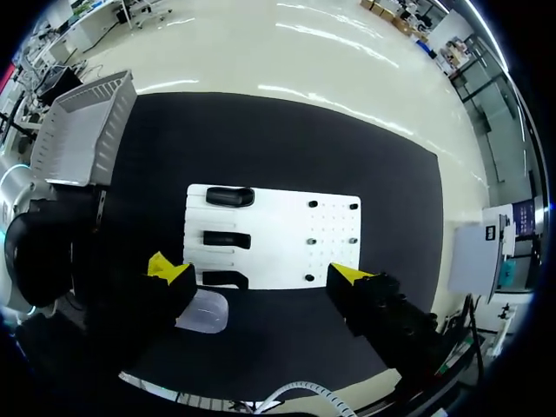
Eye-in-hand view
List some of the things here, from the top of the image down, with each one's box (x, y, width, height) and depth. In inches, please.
- white pegboard: [183, 184, 178, 105], 11.1 in
- black plastic handle: [206, 187, 49, 21], 9.7 in
- black plastic handle: [203, 231, 48, 18], 9.4 in
- black plastic handle: [202, 271, 46, 19], 9.2 in

